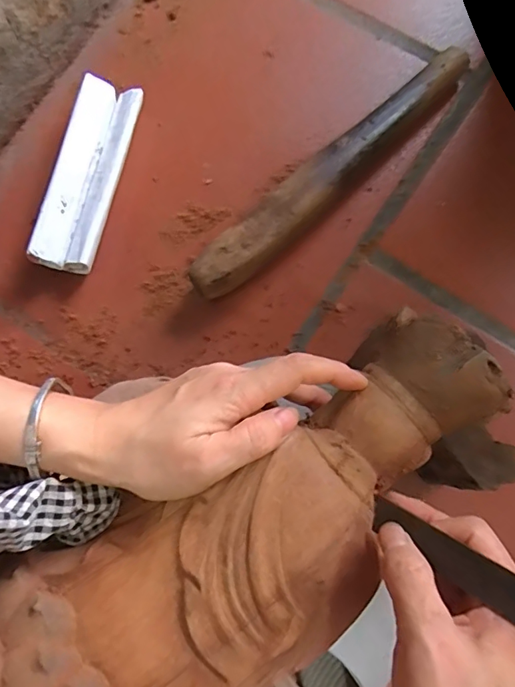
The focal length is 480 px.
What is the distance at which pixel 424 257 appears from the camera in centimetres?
53.9

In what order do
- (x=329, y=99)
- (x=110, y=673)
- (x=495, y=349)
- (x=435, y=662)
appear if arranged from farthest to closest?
(x=329, y=99) → (x=495, y=349) → (x=110, y=673) → (x=435, y=662)

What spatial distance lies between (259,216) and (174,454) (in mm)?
306

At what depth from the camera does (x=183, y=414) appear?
0.838ft

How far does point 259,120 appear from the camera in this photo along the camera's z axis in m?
0.566

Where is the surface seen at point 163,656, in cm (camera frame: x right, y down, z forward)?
(-4.9, 16.3, 25.2)

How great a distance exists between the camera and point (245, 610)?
258 mm

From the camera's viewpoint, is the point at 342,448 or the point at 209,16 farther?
the point at 209,16

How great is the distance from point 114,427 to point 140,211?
34.3 centimetres

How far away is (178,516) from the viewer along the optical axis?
0.266 m

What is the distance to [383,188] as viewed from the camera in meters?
0.543

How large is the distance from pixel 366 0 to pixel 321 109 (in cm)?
18.1

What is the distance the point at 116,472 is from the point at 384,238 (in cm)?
39.3

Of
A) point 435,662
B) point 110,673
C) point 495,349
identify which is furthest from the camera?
point 495,349

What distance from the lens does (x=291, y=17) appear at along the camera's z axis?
60.4cm

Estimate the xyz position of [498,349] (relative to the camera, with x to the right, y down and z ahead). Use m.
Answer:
(0.245, 0.006, 0.492)

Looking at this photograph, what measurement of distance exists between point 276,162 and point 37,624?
1.592ft

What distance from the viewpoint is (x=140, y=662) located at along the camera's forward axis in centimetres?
25.2

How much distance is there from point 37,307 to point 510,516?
0.511 metres

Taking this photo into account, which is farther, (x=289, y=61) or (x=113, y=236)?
(x=289, y=61)

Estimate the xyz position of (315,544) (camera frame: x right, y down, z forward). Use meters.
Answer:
(0.031, 0.107, 0.258)

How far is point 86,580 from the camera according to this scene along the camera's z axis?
0.886 feet

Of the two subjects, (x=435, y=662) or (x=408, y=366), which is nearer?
(x=435, y=662)
